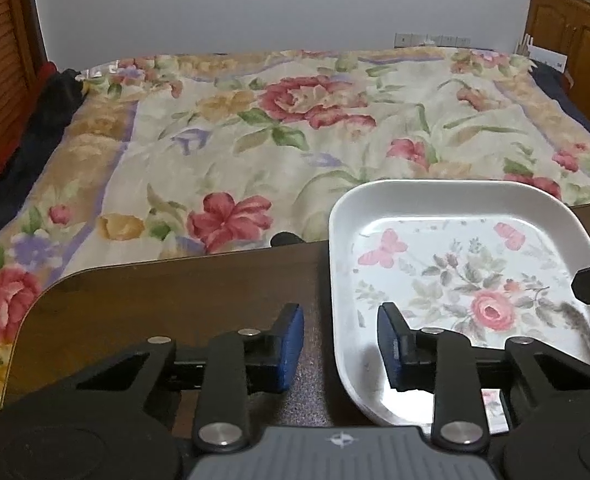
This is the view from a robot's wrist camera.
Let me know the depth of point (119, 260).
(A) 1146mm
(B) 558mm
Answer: (B) 558mm
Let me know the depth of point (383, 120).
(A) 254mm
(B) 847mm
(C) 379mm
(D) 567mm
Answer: (B) 847mm
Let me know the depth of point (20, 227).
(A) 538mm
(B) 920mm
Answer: (A) 538mm
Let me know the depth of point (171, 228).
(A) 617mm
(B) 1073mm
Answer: (A) 617mm
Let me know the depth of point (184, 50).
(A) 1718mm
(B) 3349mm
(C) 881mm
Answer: (A) 1718mm
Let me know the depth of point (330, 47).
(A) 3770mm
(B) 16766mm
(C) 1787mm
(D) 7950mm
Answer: (C) 1787mm
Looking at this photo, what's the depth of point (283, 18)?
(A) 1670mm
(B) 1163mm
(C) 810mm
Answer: (A) 1670mm
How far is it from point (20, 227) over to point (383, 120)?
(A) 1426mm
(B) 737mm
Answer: (B) 737mm
